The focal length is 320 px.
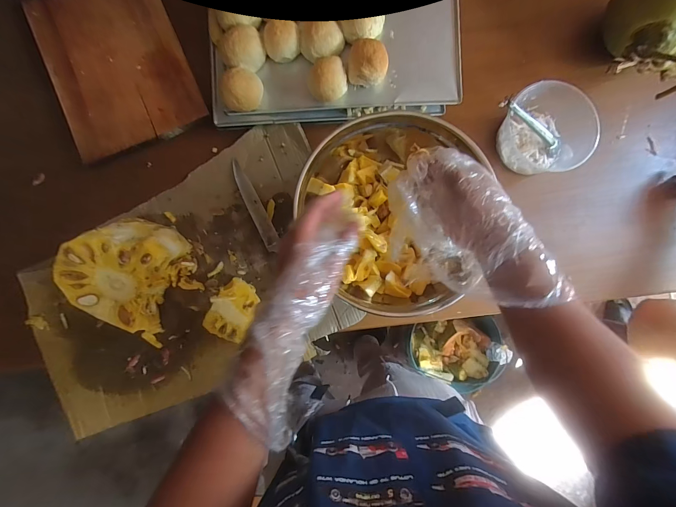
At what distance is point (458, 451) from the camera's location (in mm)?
306

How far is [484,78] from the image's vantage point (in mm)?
701

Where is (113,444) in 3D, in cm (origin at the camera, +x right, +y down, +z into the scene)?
(-103.9, 88.0, 147.6)

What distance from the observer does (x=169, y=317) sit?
62.1 cm

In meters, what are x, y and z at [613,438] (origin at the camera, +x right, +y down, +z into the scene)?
(0.239, 0.161, 0.277)

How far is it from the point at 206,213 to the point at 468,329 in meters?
0.939

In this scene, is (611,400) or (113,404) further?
(113,404)

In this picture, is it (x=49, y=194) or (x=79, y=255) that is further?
(x=49, y=194)

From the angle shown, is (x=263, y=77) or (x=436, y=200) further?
(x=263, y=77)

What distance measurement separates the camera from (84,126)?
621 mm

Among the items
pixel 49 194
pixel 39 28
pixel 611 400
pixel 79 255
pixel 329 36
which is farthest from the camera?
pixel 49 194

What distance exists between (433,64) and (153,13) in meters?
0.575

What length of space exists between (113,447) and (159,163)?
1523mm

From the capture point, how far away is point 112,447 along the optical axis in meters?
1.478

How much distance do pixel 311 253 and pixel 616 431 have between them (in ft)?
1.035

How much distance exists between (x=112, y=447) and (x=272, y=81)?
68.97 inches

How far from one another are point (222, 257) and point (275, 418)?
0.389m

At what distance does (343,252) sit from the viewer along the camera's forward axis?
0.342m

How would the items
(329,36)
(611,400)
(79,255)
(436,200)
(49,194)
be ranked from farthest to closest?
1. (49,194)
2. (329,36)
3. (79,255)
4. (436,200)
5. (611,400)

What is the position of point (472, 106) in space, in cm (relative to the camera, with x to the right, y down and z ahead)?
(29.8, -32.4, 70.6)

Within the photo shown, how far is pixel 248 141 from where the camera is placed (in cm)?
64.3

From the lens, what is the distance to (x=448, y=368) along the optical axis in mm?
1144

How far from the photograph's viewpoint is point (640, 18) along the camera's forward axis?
1.980ft
